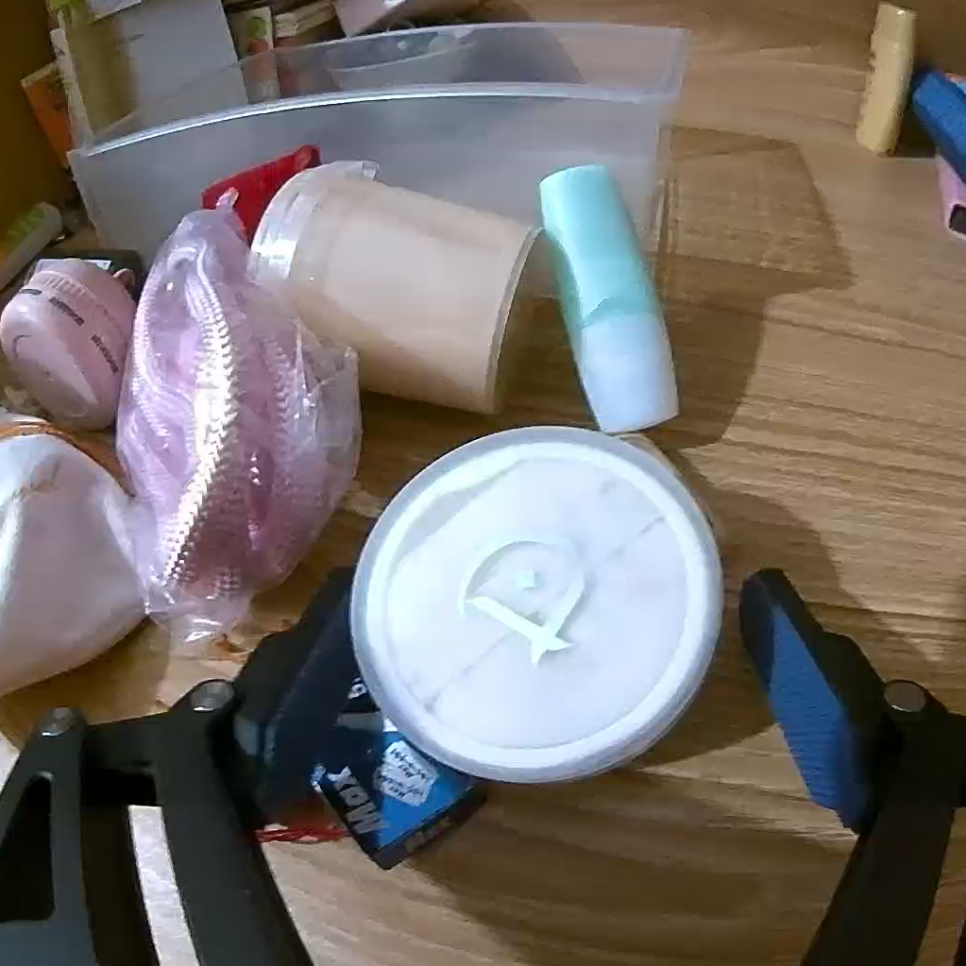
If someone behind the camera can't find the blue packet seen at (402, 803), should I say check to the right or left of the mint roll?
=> left
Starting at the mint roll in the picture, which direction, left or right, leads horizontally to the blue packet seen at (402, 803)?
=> left
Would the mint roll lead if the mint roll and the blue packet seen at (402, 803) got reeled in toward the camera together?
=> no
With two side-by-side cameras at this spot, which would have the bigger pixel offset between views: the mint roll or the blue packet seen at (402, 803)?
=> the blue packet
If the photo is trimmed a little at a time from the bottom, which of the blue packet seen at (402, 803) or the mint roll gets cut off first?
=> the blue packet
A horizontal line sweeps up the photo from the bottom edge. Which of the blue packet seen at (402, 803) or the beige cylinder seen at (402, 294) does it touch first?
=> the blue packet
